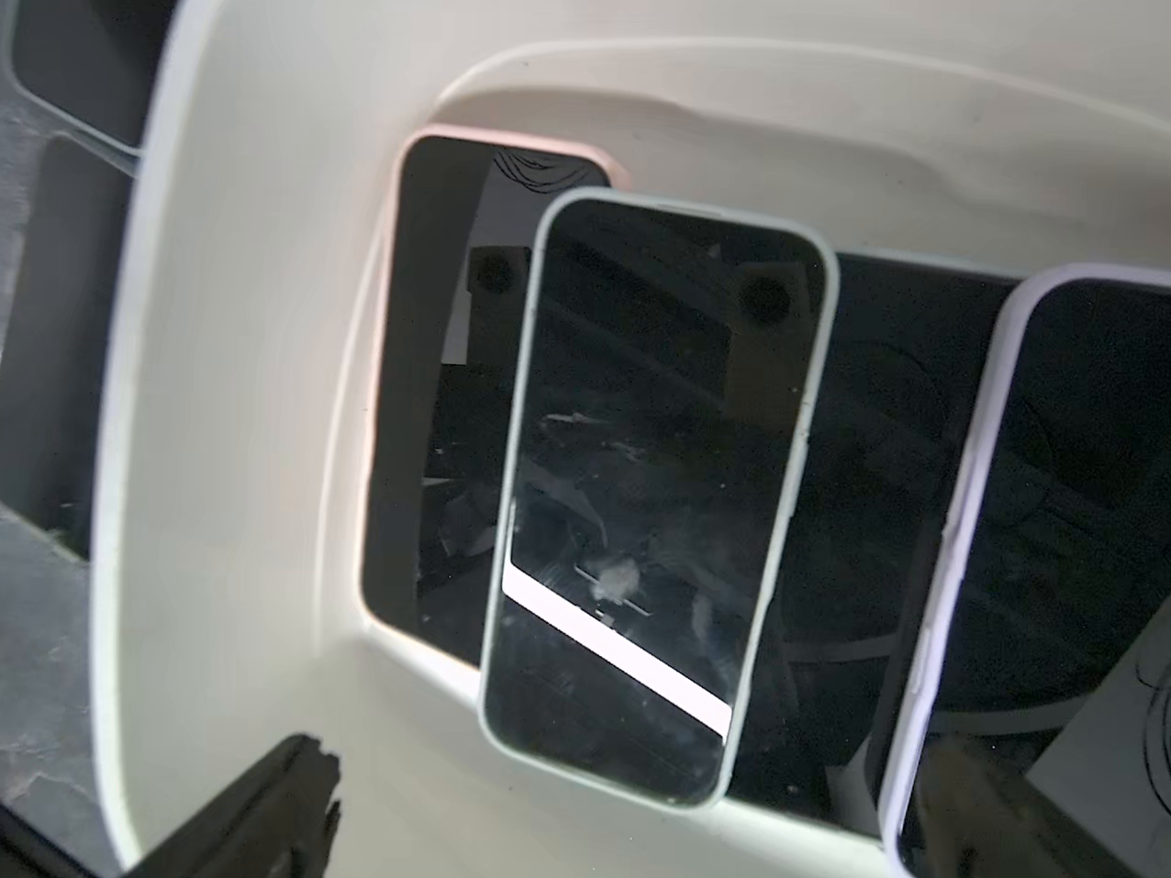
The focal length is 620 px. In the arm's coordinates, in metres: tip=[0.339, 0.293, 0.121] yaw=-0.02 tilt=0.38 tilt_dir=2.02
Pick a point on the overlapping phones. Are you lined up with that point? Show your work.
Overlapping phones: at (652, 485)
Spot straight below the gripper: (678, 589)
Gap right in the image ≈ -0.007 m
Gap up in the image ≈ 0.026 m
Image right, in the arm's axes = (cos(yaw), sin(yaw)) = (cos(-0.02), sin(-0.02)) = (1.000, -0.020)
Image up, in the arm's axes = (-sin(yaw), cos(yaw)) = (0.020, 1.000)
Move = gap right · image right + gap up · image up = -0.007 · (1.000, -0.020) + 0.026 · (0.020, 1.000) = (-0.006, 0.026) m
New position = tip + move = (0.339, 0.293) + (-0.006, 0.026) = (0.333, 0.319) m
Length of the move = √((-0.006)² + 0.026²) = 0.027 m
Lined up (within 0.02 m)? 0.027 ≥ 0.02, so no
